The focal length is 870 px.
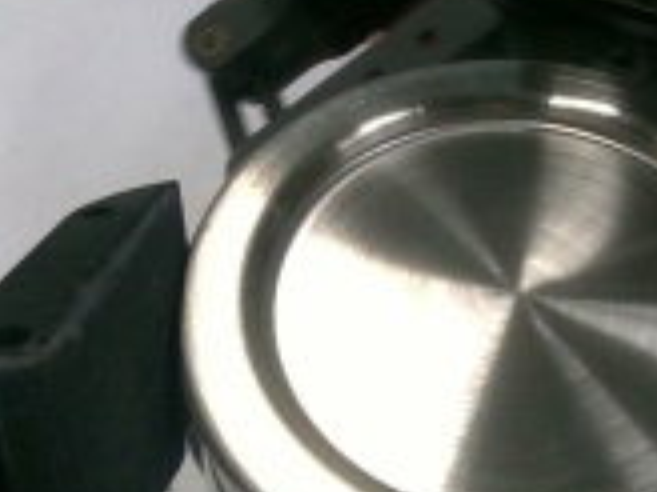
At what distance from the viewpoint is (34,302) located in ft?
0.27

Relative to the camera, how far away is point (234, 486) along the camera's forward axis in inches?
3.08

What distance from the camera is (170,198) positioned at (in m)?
0.10

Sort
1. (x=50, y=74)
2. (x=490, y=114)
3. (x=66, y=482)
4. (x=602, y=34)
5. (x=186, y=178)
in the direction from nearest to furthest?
(x=66, y=482) < (x=490, y=114) < (x=602, y=34) < (x=186, y=178) < (x=50, y=74)

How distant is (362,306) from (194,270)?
1.8 centimetres

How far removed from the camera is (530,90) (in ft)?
0.32

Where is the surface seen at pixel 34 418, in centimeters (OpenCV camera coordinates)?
(-2.4, 1.4, 7.5)

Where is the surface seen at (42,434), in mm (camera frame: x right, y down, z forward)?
(-24, 16, 75)

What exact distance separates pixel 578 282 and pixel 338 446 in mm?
30

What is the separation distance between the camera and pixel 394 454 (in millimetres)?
79

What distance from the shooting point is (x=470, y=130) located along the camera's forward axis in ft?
0.32

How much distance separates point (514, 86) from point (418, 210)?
0.02m

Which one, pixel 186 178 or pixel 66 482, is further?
pixel 186 178

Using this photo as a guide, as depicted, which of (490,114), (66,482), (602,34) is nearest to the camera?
(66,482)

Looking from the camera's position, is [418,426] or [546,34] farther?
[546,34]

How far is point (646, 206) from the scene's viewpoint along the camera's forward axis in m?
0.09

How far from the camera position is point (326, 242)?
9.2 cm

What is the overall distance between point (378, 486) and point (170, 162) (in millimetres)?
239

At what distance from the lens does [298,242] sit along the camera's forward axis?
0.303 feet

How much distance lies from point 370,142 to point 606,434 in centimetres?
4.1

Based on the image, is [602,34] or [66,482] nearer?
[66,482]

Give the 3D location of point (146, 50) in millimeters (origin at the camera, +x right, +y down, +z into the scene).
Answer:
(-66, -72, 343)
